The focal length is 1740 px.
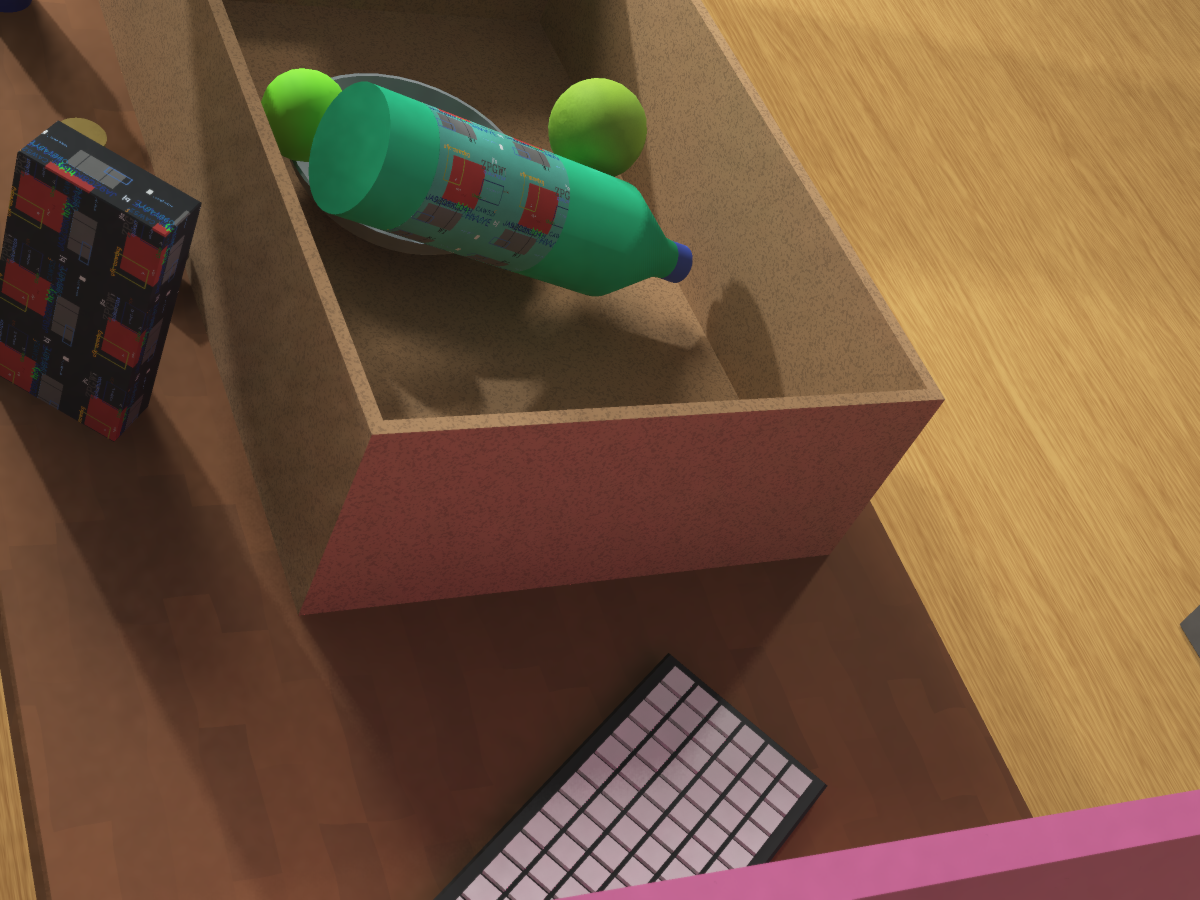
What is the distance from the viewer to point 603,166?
1.27m

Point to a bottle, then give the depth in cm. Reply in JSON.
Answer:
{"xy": [484, 195], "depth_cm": 114.7}

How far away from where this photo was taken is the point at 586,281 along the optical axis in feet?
4.08

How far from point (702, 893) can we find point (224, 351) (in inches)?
24.41

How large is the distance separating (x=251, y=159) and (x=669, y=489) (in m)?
0.33

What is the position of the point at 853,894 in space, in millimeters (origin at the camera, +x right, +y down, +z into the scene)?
(96, 169, 660)

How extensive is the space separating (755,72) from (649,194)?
160.7 cm

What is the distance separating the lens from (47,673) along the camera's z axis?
3.160 feet

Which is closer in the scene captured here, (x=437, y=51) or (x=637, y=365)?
(x=637, y=365)

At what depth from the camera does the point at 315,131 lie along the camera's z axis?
1.20 m

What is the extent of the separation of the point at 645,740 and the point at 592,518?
140 millimetres

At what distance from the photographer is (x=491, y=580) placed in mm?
1100

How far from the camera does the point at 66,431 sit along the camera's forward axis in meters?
1.07

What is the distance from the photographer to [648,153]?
1407 millimetres

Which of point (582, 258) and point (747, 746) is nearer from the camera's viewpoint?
point (747, 746)

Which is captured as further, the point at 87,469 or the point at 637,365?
the point at 637,365

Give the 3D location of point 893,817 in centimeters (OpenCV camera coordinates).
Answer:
(18.7, 23.5, 111.2)

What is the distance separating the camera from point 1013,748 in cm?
214.3
